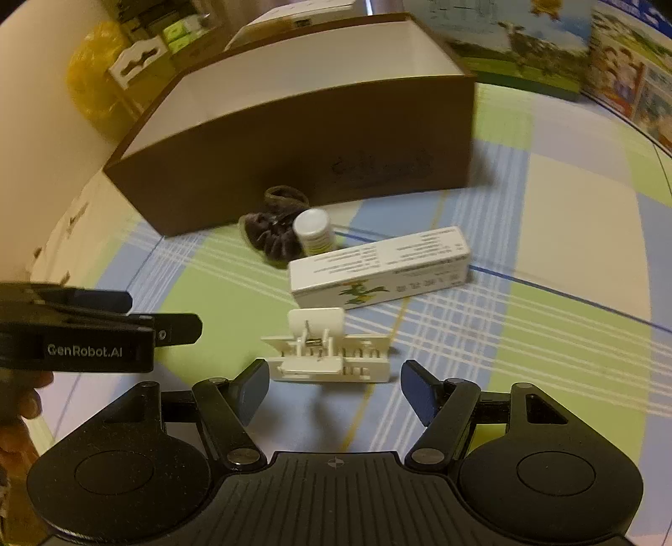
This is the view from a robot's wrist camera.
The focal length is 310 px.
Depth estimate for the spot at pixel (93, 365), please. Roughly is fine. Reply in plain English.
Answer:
The distance between the lens and the spot at pixel (93, 365) is 81 mm.
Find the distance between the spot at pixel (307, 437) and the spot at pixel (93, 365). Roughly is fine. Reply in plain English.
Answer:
The distance of the spot at pixel (307, 437) from the spot at pixel (93, 365) is about 134 mm.
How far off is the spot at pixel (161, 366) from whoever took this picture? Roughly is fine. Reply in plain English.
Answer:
The distance between the camera and the spot at pixel (161, 366) comes out to 227 mm.
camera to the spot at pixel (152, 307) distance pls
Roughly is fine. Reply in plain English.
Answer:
Relative to the camera, the spot at pixel (152, 307) sits at a depth of 260 mm.
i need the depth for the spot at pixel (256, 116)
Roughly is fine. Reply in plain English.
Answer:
The distance from the camera to the spot at pixel (256, 116) is 189 mm.
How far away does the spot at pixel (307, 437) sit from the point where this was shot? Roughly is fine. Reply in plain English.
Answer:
The camera sees the spot at pixel (307, 437) at a depth of 179 mm.
